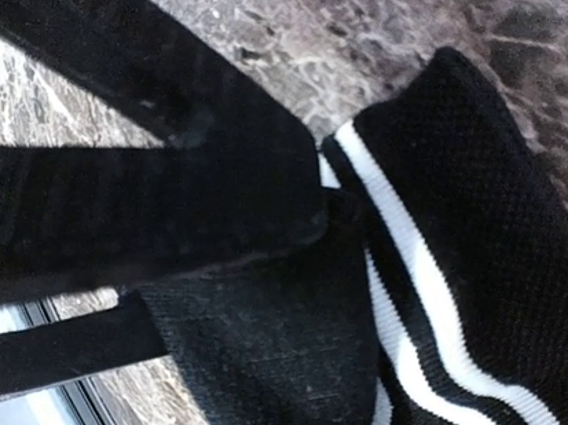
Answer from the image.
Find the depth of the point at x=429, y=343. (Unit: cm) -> 6.3 cm.
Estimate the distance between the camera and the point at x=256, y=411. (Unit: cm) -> 6.2 cm.
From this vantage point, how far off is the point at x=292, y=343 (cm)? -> 6.2 cm.
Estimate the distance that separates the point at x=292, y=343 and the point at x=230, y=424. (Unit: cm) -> 1.6 cm.
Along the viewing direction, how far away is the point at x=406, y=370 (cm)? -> 6.7 cm.
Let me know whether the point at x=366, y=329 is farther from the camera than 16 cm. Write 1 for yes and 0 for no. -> 0
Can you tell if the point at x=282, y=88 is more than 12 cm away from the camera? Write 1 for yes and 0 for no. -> 0
